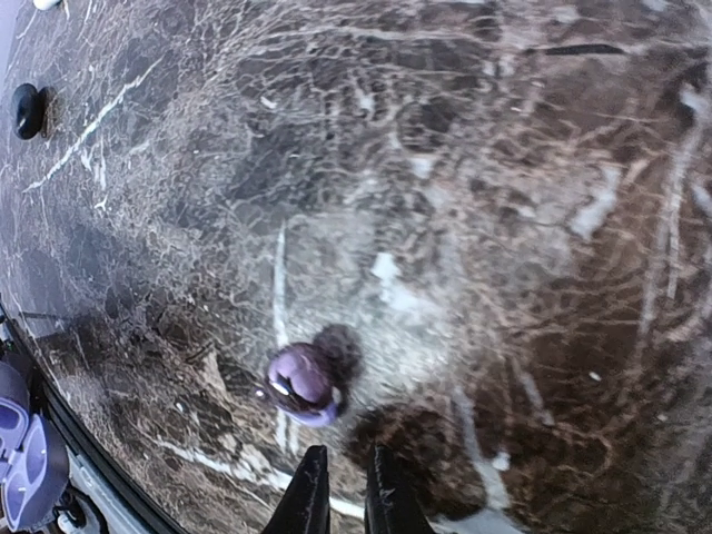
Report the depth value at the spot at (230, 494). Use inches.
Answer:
5.4 in.
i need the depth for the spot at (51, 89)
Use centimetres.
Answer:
21.1 cm.
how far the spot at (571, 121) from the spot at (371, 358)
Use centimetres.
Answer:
7.1 cm.
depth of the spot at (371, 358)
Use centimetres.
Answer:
9.2 cm.
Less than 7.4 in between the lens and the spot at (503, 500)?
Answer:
Yes.
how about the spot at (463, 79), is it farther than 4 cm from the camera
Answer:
Yes.
